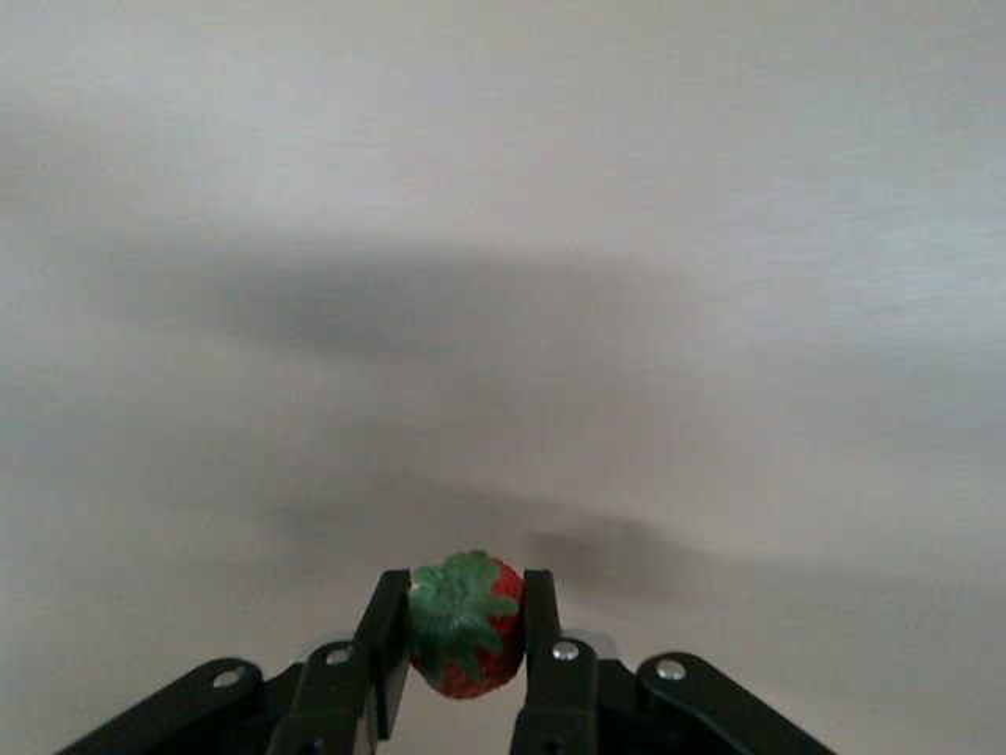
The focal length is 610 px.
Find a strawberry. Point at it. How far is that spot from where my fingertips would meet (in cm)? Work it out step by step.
Where the fingertips would meet: at (466, 601), depth ≈ 16.4 cm
Strawberry: at (466, 601), depth ≈ 13.2 cm
Forward = object depth - fingertip depth = 13.2 - 16.4 = -3.2 cm
Right of the fingertips ≈ 0.2 cm
Down from the fingertips ≈ -1.2 cm
Total distance = √(forward² + right² + down²) = √((-3.2)² + 0.2² + (-1.2)²) = 3.4 cm
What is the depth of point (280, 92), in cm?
19.3
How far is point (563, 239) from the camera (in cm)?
18.1
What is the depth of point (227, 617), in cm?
23.4
